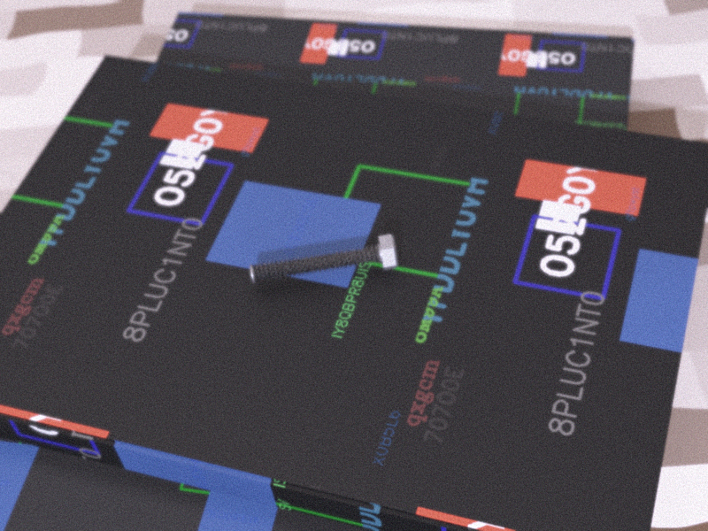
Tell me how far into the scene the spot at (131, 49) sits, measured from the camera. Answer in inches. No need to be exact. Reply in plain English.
I'd estimate 15in.

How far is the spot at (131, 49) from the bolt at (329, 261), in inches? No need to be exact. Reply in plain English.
Roughly 6in.

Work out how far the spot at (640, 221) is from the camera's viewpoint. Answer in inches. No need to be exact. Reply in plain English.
I'd say 11in.

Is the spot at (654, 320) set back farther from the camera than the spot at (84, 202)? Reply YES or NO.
NO

